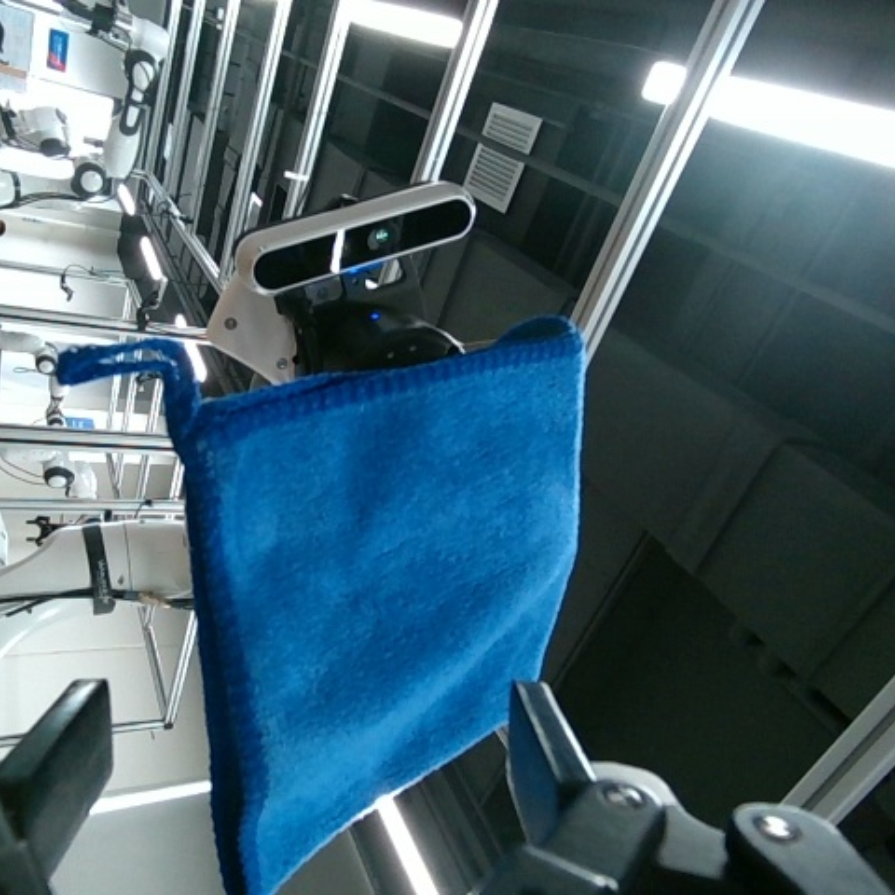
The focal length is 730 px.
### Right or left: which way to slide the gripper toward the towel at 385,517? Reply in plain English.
Relative to the end effector, the towel at 385,517 falls on the right.

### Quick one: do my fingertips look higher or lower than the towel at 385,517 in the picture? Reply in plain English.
The fingertips are lower in the picture.

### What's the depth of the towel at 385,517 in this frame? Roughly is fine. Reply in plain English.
The camera sees the towel at 385,517 at a depth of 0.15 m.

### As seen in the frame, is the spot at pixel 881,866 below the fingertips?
Yes.

